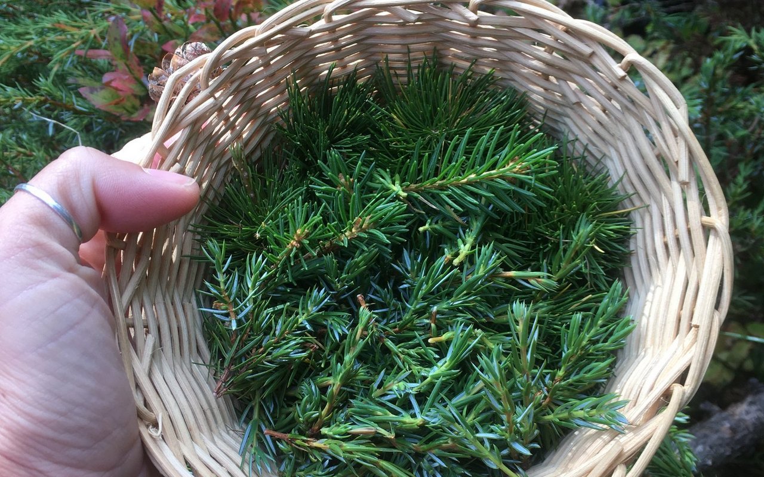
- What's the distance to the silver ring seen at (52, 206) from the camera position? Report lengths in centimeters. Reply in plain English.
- From where the picture was taken, the silver ring seen at (52, 206) is about 17.4 cm away.
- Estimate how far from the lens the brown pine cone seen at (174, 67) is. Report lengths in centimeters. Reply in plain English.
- In camera coordinates, the brown pine cone seen at (174, 67) has a depth of 21.1 cm.
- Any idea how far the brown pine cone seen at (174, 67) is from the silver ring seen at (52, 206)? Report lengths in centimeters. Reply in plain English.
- The segment joining the brown pine cone seen at (174, 67) and the silver ring seen at (52, 206) has a length of 6.3 cm.
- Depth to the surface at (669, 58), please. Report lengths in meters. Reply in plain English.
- The range from the camera to the surface at (669, 58) is 0.260 m.
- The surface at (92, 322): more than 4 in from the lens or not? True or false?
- true
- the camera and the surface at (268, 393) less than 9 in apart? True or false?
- true
